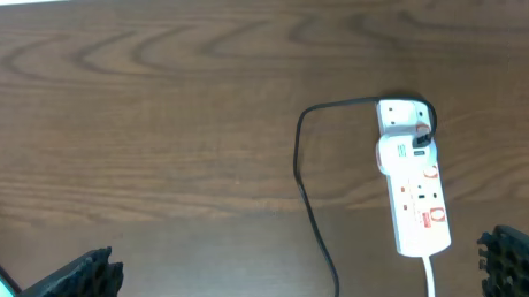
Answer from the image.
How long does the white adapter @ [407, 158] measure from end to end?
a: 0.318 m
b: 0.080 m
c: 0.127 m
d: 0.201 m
d
